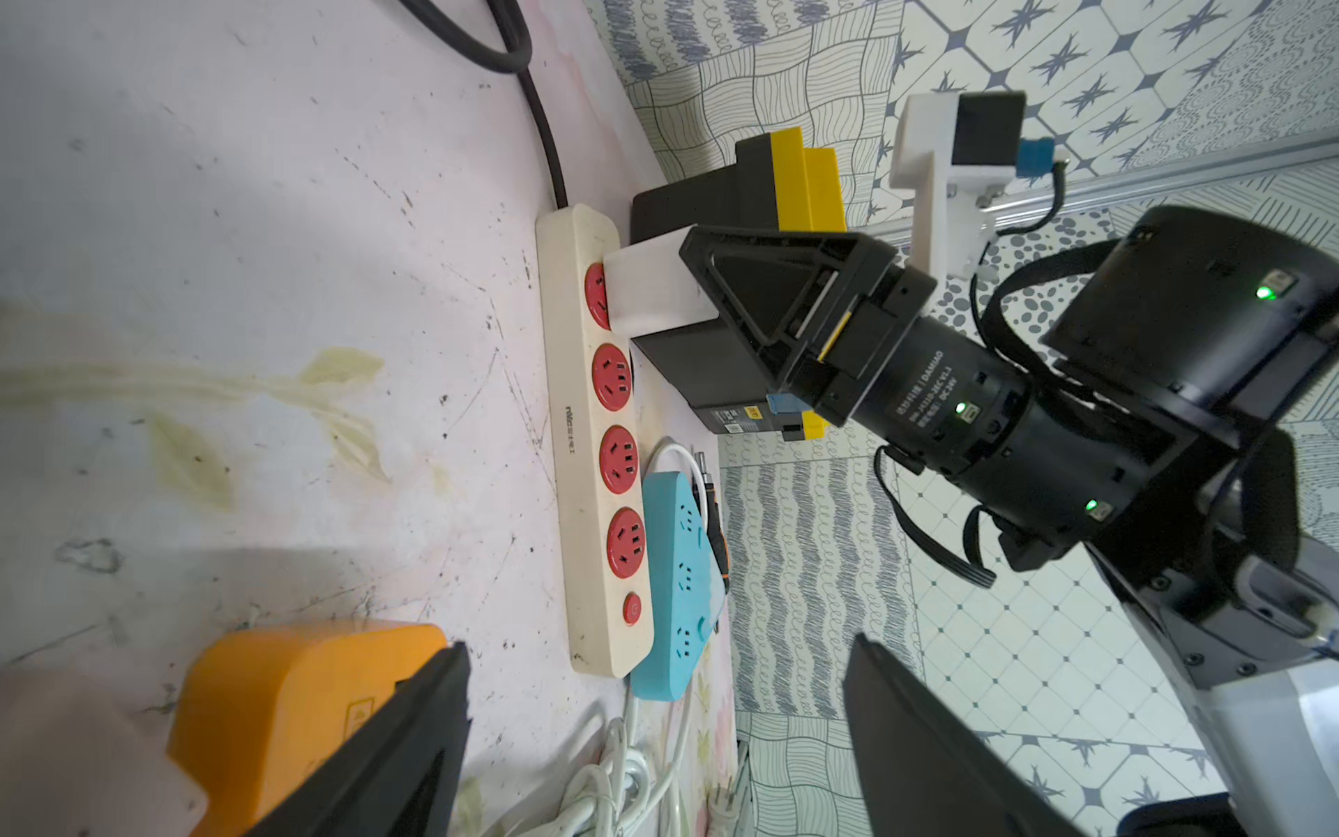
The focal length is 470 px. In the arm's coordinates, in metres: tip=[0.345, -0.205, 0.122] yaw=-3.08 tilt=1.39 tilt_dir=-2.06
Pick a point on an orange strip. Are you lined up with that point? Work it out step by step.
Orange strip: at (291, 695)
Going straight down, the gripper lands at: (379, 678)
Offset right in the picture ≈ -0.021 m
Offset up in the picture ≈ -0.003 m
Picture right, in the arm's axes = (cos(yaw), sin(yaw)) = (cos(-3.08), sin(-3.08)) = (-0.998, -0.062)
Picture up, in the arm's axes = (-sin(yaw), cos(yaw)) = (0.062, -0.998)
Move = offset right · picture right + offset up · picture up = -0.021 · (-0.998, -0.062) + (-0.003) · (0.062, -0.998) = (0.021, 0.004) m
Target = tip + move = (0.345, -0.205) + (0.021, 0.004) = (0.366, -0.201) m
Distance to move = √(0.021² + 0.004²) = 0.021 m
Lined up (within 0.02 m)? 0.021 ≥ 0.02, so no
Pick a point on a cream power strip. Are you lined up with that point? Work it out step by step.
Cream power strip: at (587, 450)
Going straight down, the gripper lands at: (379, 678)
Offset right in the picture ≈ 0.104 m
Offset up in the picture ≈ 0.106 m
Picture right, in the arm's axes = (cos(yaw), sin(yaw)) = (cos(-3.08), sin(-3.08)) = (-0.998, -0.062)
Picture up, in the arm's axes = (-sin(yaw), cos(yaw)) = (0.062, -0.998)
Move = offset right · picture right + offset up · picture up = 0.104 · (-0.998, -0.062) + 0.106 · (0.062, -0.998) = (-0.097, -0.112) m
Target = tip + move = (0.345, -0.205) + (-0.097, -0.112) = (0.248, -0.317) m
Distance to move = √((-0.097)² + (-0.112)²) = 0.148 m
Lined up (within 0.02 m)? 0.148 ≥ 0.02, so no
